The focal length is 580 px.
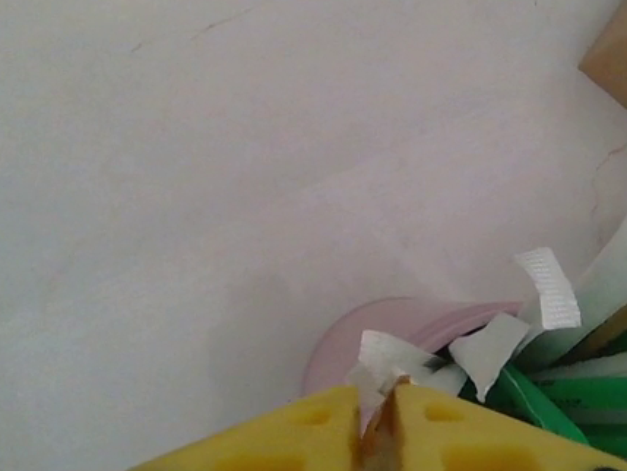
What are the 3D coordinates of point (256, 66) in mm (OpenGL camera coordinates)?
(-31, 94, -319)

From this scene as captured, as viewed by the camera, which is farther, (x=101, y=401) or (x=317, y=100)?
(x=317, y=100)

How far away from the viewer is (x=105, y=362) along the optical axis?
0.296 metres

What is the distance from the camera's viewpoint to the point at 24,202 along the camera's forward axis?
0.300 metres

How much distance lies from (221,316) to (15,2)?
198mm

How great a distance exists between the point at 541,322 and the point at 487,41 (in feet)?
0.911

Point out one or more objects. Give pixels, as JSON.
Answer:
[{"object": "pink holder", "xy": [352, 340]}, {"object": "wrapped stick", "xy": [389, 362]}]

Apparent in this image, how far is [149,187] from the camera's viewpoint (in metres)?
0.306

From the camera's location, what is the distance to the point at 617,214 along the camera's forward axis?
0.331 m

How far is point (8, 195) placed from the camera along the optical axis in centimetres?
30.0

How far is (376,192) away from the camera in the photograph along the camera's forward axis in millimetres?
318

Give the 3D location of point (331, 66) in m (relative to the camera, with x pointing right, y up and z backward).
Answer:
(0.010, 0.096, -0.323)

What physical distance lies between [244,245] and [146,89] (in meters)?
0.098

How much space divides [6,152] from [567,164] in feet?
1.012

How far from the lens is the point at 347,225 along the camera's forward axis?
1.031 ft

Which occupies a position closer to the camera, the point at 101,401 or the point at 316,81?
the point at 101,401

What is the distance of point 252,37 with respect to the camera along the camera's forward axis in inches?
12.60
